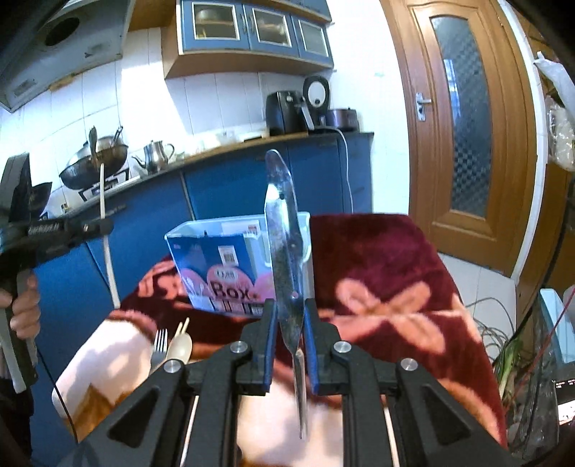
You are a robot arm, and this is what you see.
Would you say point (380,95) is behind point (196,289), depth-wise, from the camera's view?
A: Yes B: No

A: Yes

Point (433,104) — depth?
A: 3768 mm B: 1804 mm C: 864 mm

C: 864 mm

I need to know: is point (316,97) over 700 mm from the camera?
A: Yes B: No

A: Yes

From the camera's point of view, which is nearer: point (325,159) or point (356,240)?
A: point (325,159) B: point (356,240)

B: point (356,240)

